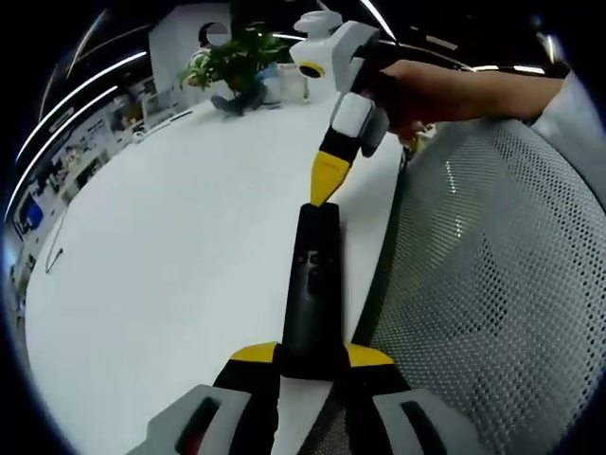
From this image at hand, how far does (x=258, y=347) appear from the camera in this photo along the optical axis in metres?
0.093

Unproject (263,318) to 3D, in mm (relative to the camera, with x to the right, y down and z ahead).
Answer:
(-36, 56, 138)

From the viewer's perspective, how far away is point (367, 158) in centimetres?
27.3

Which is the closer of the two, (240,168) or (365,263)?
(365,263)

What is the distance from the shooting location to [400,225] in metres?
0.192

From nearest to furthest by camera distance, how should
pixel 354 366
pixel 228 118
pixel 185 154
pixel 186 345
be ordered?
pixel 354 366
pixel 186 345
pixel 185 154
pixel 228 118

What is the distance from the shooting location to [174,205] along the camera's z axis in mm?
225

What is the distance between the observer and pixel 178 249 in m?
0.178

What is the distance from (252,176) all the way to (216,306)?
0.583 feet

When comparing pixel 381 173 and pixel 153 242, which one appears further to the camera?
pixel 381 173

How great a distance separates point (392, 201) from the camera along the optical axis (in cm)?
20.7

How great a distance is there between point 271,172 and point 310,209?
127 mm

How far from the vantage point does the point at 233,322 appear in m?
0.135

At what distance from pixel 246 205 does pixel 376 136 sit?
0.153 metres

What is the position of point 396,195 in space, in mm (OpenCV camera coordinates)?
(102, -57, 226)

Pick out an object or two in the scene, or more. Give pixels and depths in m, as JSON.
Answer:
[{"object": "slim black plastic remote control", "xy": [311, 289], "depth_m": 0.119}, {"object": "broad white worktop", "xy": [170, 237], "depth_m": 0.189}]

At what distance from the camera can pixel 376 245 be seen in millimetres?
172

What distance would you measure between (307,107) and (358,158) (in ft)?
1.125
